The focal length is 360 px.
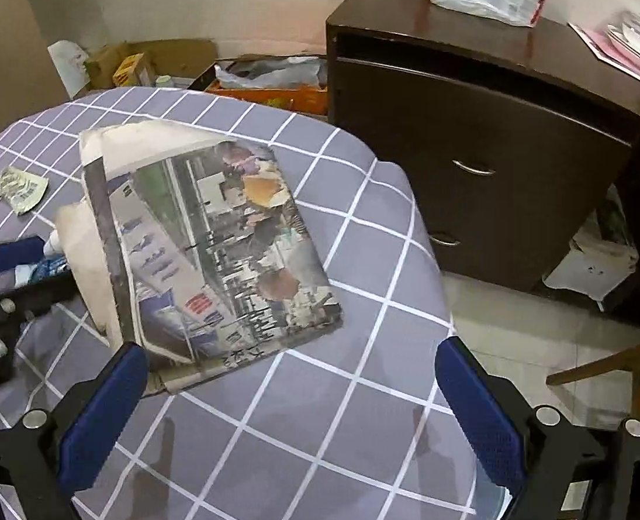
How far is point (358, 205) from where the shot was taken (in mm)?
193

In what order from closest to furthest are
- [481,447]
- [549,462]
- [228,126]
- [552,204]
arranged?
[549,462]
[481,447]
[228,126]
[552,204]

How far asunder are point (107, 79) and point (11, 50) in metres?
0.413

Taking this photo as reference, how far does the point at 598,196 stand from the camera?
54.2 centimetres

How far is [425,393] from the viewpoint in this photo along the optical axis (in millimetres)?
140

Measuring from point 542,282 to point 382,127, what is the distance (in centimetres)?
65.8

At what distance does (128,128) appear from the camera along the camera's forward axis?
165mm

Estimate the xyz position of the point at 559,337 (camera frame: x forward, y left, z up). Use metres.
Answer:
(0.850, -0.687, -0.228)

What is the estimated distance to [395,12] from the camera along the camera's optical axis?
522 millimetres

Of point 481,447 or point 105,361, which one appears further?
point 105,361

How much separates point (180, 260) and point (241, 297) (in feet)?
0.112

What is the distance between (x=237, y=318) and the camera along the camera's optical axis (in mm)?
144

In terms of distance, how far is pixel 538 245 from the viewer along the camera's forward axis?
2.372ft

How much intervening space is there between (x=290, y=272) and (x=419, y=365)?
6.9 centimetres

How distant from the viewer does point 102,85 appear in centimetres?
98.0

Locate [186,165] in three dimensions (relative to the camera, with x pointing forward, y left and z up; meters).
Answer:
(0.166, 0.066, 0.047)

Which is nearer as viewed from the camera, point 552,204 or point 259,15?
point 552,204
